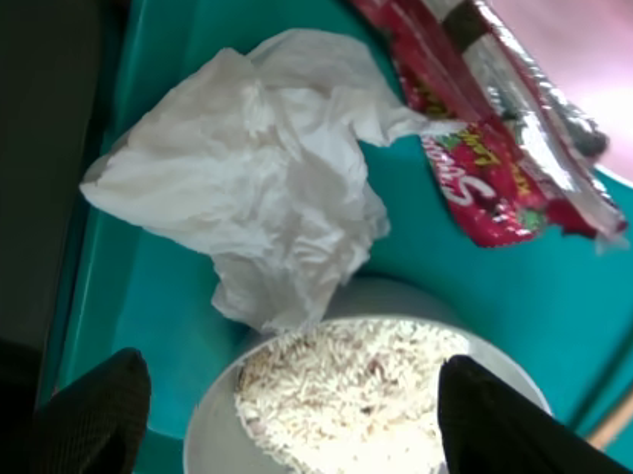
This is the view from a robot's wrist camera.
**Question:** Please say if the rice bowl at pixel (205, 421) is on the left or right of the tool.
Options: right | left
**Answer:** left

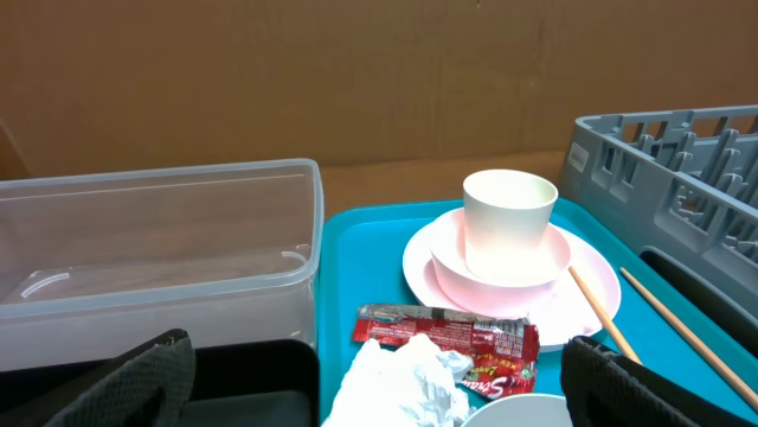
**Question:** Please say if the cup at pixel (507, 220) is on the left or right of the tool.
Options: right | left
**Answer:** right

